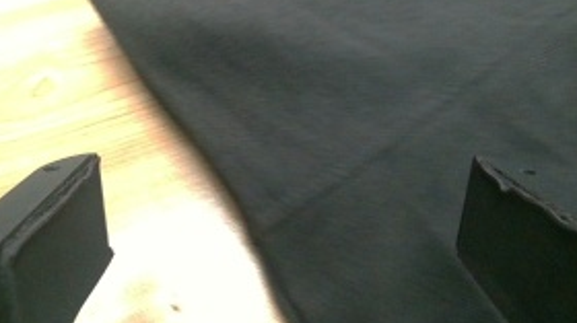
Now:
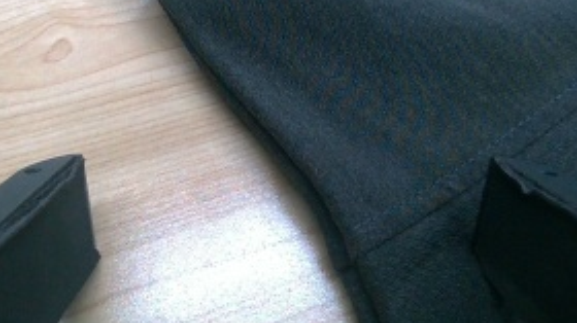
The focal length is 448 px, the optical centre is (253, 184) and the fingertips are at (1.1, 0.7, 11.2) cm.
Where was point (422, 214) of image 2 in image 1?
[312, 199]
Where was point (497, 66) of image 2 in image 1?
[375, 86]
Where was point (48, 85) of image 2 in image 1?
[37, 115]
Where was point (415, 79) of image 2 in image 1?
[314, 97]
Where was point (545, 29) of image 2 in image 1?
[409, 60]
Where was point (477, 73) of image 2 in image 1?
[360, 91]
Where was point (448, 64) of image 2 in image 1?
[338, 86]
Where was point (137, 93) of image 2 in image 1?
[106, 119]
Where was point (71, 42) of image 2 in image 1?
[52, 79]
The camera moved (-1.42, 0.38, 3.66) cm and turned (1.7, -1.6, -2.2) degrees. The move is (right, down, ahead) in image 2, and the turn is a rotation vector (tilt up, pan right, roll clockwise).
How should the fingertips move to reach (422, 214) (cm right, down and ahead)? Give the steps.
Match in image 1: (312, 199)
Lens distortion: small
Corrected for the turn = (312, 199) rotated by (-1.7, 1.6, 2.2) degrees = (324, 215)
Shift in x = 324 - 422 = -98 px
Pixels from centre = 324 - 253 = 71 px
Depth = (focal length * move right - pixels from centre * move ahead) / shift = (448 * (-1.42) - 71 * 3.66) / (-98) = (-636.16 - 259.86) / (-98) = -896.02 / (-98) = 9.1 cm
Right of the camera = (x - centre x) * depth / focal length = (422 - 253) * 9.1 / 448 = 3.4 cm
Down from the camera = (y - centre y) * depth / focal length = (214 - 184) * 9.1 / 448 = 0.6 cm
Offset = (right, down, depth) - fingertips = (3.4, 0.6, 9.1) - (1.1, 0.7, 11.2) = (2.3, -0.1, -2.1) cm
If I closed now, would that point be between the fingertips? maybe
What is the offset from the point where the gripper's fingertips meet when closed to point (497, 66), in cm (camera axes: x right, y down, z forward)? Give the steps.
Match in image 1: (375, 86)
Lens distortion: small
Corrected for the turn = (375, 86) rotated by (-1.7, 1.6, 2.2) degrees = (391, 104)
Shift in x = 391 - 497 = -106 px
Pixels from centre = 391 - 253 = 138 px
Depth = (focal length * move right - pixels from centre * move ahead) / shift = (448 * (-1.42) - 138 * 3.66) / (-106) = (-636.16 - 505.08) / (-106) = -1141.24 / (-106) = 10.8 cm
Right of the camera = (x - centre x) * depth / focal length = (497 - 253) * 10.8 / 448 = 5.9 cm
Down from the camera = (y - centre y) * depth / focal length = (66 - 184) * 10.8 / 448 = -2.8 cm
Offset = (right, down, depth) - fingertips = (5.9, -2.8, 10.8) - (1.1, 0.7, 11.2) = (4.8, -3.5, -0.4) cm
If I closed now, would that point be between the fingertips? no
